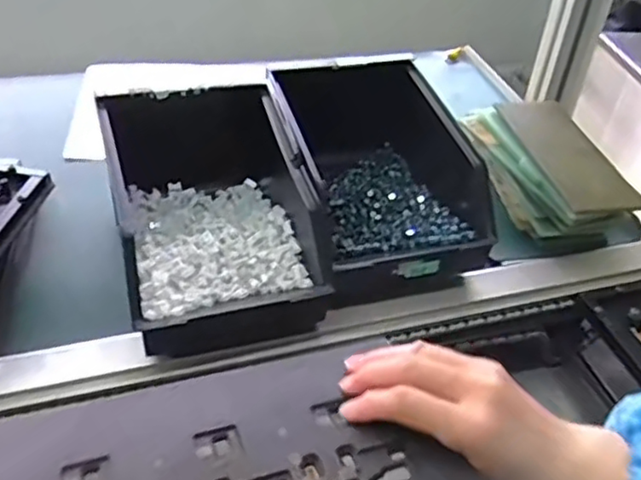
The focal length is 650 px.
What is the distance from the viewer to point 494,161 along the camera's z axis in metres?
0.691

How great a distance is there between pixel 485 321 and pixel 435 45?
551 millimetres

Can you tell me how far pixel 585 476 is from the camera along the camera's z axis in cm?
36.4

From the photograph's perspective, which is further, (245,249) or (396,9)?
(396,9)

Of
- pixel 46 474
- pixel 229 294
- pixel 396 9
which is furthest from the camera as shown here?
pixel 396 9

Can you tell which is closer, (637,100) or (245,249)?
(245,249)

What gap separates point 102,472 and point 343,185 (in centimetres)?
38.6

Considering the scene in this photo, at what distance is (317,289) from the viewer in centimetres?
51.1

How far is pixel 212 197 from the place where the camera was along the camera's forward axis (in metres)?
0.654

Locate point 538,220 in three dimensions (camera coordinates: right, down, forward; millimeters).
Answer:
(219, -20, 643)

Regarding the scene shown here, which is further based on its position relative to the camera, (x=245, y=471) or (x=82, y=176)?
(x=82, y=176)

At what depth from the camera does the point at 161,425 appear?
1.263ft

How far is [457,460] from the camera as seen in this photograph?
0.364 m

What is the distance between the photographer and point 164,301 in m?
0.486

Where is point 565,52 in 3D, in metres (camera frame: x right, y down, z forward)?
(0.287, -0.220, 0.749)

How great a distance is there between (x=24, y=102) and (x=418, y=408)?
0.624m

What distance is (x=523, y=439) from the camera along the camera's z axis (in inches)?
14.17

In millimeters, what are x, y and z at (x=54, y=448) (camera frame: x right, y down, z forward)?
(-149, 117, 370)

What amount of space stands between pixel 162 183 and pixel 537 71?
1.566 ft

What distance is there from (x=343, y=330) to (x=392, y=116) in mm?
272

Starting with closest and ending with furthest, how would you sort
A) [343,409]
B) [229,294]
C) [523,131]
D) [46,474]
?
[46,474] → [343,409] → [229,294] → [523,131]

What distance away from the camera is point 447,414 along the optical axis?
35.7 cm

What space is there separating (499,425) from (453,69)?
2.288 feet
